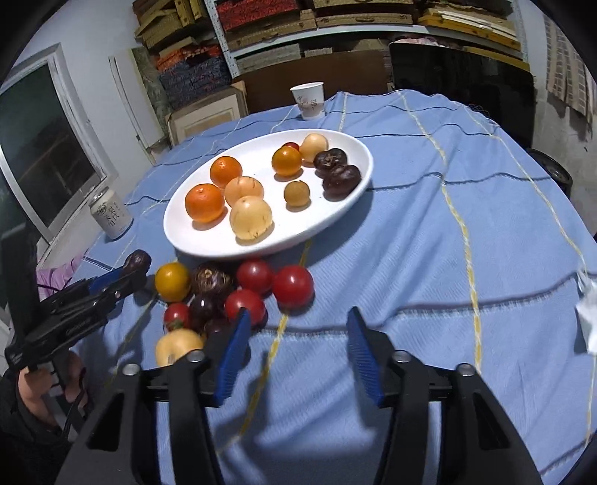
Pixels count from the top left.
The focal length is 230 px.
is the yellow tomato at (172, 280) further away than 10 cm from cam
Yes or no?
Yes.

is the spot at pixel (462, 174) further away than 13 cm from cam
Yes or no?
Yes.

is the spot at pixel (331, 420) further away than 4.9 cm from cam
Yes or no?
Yes.

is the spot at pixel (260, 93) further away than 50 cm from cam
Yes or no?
Yes.

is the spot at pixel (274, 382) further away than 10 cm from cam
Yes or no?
Yes.

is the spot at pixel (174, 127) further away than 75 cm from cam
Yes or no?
Yes.

